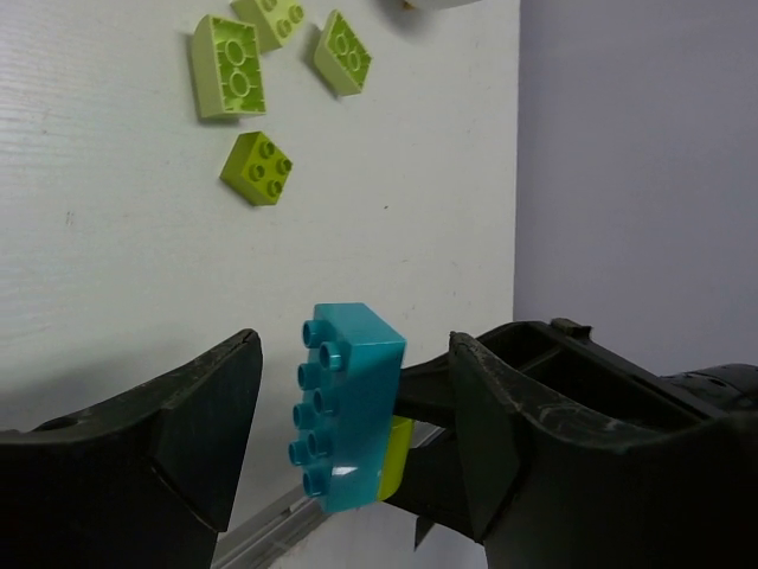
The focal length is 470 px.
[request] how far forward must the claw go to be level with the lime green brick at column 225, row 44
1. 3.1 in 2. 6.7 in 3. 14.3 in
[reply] 2. 6.7 in
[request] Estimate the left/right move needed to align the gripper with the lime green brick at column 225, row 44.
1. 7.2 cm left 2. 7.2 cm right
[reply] 1. 7.2 cm left
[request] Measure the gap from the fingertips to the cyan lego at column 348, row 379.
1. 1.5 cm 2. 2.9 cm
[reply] 1. 1.5 cm
